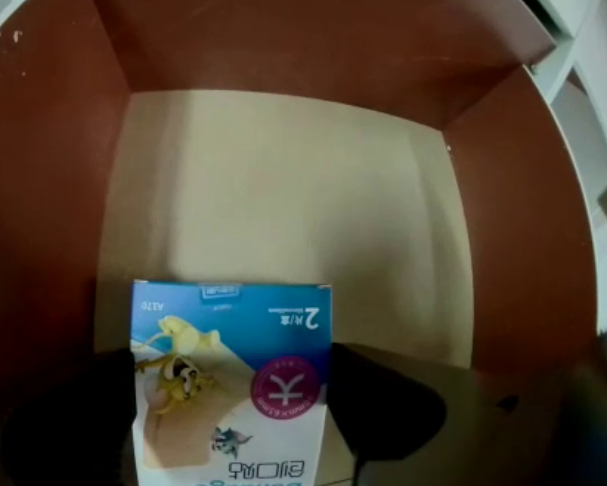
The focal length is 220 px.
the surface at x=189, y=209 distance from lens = 11.2 cm.
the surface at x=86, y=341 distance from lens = 7.5 cm.
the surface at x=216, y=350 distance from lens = 7.9 cm.
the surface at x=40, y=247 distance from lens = 4.6 cm.
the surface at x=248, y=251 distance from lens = 12.0 cm.
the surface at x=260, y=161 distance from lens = 13.2 cm.
